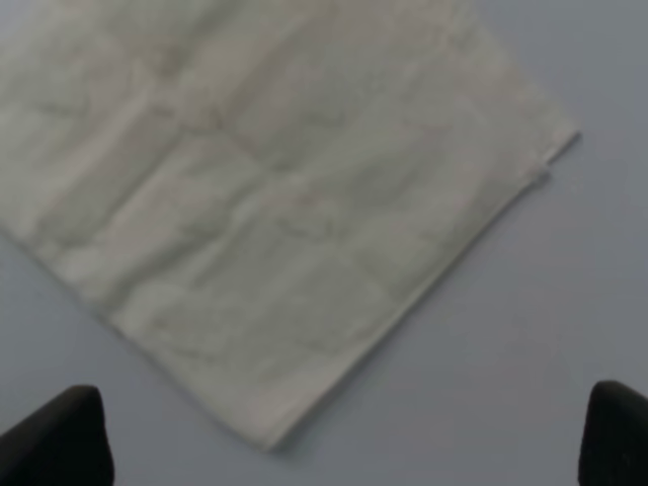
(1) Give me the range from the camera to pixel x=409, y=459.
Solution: In this image, the depth of pixel x=409, y=459 is roughly 35.5 cm.
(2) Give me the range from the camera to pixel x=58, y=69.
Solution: In this image, the depth of pixel x=58, y=69 is roughly 31.1 cm.
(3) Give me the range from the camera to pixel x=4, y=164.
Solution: In this image, the depth of pixel x=4, y=164 is roughly 31.5 cm.
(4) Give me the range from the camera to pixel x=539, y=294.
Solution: In this image, the depth of pixel x=539, y=294 is roughly 35.1 cm.
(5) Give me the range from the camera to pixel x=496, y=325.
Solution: In this image, the depth of pixel x=496, y=325 is roughly 35.1 cm.
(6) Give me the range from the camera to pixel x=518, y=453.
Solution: In this image, the depth of pixel x=518, y=453 is roughly 36.5 cm.
